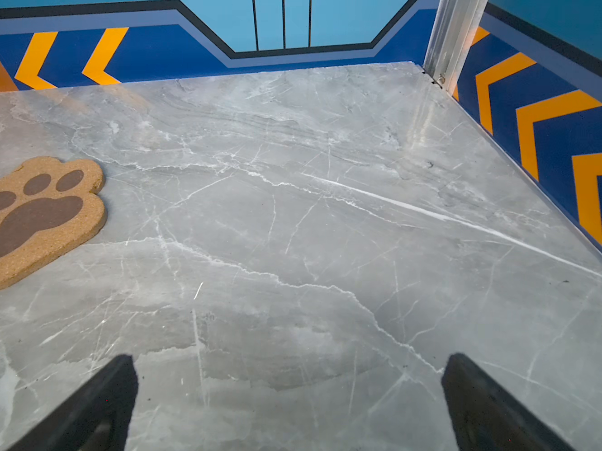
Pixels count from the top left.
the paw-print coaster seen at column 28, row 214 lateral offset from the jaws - left by 8.0 inches
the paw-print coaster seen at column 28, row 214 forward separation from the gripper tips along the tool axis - 5.7 inches
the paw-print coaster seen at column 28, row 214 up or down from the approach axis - down
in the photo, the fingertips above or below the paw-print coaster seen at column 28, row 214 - below
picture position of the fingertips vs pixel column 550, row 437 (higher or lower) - higher
